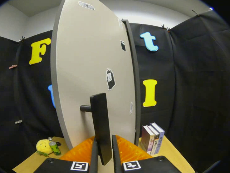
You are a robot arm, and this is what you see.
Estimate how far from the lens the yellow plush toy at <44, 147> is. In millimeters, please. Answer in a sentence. I'd say 461 mm.
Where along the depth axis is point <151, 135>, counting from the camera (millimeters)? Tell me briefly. Somewhere near 483 mm.
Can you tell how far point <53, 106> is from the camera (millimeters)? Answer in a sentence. I'd say 771 mm.
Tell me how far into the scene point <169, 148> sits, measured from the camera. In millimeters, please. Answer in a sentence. I'd say 526 mm.
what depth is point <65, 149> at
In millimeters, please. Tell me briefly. Maybe 585 mm.
